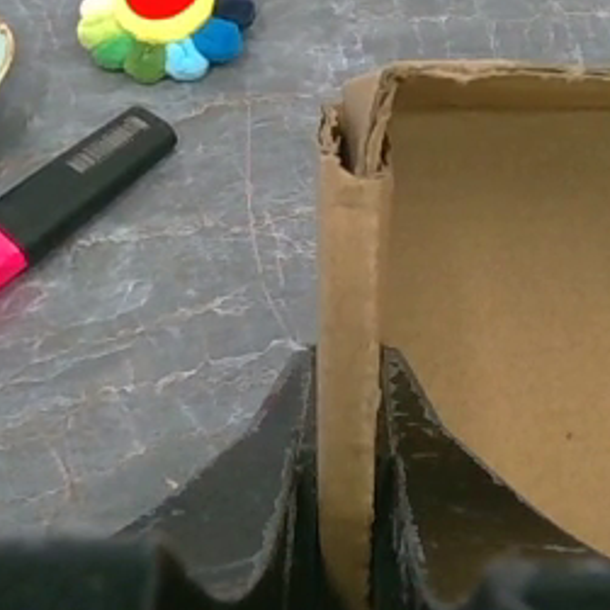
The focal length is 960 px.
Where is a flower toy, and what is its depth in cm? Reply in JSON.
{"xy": [164, 15], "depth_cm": 37.6}
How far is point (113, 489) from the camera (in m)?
0.272
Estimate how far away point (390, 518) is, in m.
0.088
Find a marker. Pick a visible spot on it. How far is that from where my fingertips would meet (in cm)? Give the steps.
Where the fingertips would meet: pixel (353, 375), depth ≈ 14.9 cm
Marker: pixel (40, 215), depth ≈ 31.6 cm
Ahead = object depth - fingertip depth = 31.6 - 14.9 = 16.7 cm
Right of the fingertips ≈ -10.6 cm
Down from the fingertips ≈ -3.2 cm
Straight-line distance = √(ahead² + right² + down²) = √(16.7² + (-10.6)² + (-3.2)²) = 20.0 cm
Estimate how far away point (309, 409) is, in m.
0.114
